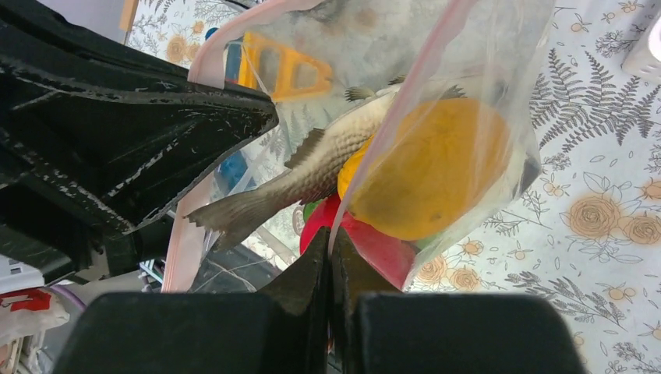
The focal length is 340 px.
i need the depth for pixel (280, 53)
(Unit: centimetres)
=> 46.0 cm
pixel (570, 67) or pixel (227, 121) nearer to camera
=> pixel (227, 121)
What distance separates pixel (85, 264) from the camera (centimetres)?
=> 11.9 cm
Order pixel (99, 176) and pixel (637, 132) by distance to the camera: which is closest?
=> pixel (99, 176)
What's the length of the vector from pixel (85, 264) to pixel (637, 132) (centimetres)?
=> 43.2 cm
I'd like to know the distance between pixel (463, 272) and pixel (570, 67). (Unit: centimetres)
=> 23.9 cm
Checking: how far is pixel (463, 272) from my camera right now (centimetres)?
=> 38.3 cm
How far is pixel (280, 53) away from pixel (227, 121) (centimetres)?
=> 35.7 cm
